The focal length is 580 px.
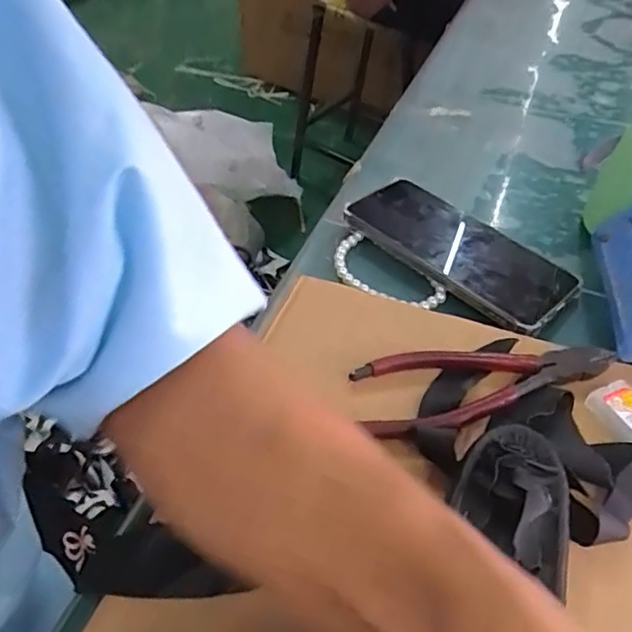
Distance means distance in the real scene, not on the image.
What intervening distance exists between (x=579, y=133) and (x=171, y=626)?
1.844 ft

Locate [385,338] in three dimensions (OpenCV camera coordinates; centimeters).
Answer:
(4.7, 1.5, 39.3)

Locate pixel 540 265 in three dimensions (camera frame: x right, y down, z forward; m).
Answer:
(0.159, -0.036, 0.409)

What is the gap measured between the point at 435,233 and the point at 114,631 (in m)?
0.315

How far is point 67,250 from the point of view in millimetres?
191

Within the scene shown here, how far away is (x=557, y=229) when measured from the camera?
18.17 inches

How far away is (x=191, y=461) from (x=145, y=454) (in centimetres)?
2.6

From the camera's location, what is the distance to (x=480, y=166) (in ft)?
1.721

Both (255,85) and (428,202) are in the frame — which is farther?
(255,85)

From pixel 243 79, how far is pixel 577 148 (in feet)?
7.668

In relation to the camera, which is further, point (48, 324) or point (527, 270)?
point (527, 270)

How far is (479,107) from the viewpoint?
610mm

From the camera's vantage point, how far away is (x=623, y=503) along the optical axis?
0.279m

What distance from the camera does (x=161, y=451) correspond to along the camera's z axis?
0.228m

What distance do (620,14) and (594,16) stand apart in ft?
0.155

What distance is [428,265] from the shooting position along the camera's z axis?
398mm

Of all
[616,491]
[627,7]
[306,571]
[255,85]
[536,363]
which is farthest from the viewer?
[255,85]

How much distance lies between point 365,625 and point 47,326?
0.452 feet

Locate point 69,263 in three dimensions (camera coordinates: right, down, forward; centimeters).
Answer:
(-8.1, -1.7, 19.2)

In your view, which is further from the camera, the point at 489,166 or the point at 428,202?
the point at 489,166

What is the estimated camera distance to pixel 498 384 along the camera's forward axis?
32.8 centimetres

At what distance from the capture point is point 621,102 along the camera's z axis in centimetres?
64.1

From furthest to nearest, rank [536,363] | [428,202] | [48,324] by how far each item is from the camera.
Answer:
[428,202] > [536,363] > [48,324]
